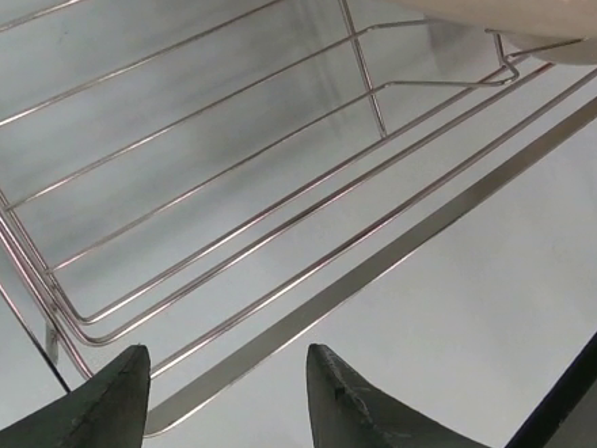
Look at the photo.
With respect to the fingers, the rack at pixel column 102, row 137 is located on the left.
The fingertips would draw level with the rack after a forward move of 123 millimeters.
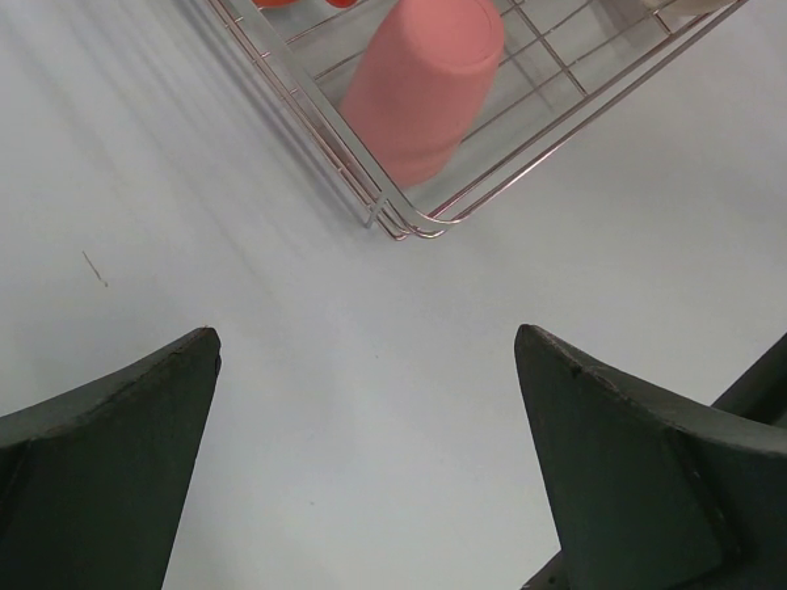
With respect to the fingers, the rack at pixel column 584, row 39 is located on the right.
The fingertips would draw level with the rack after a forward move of 335 millimeters.
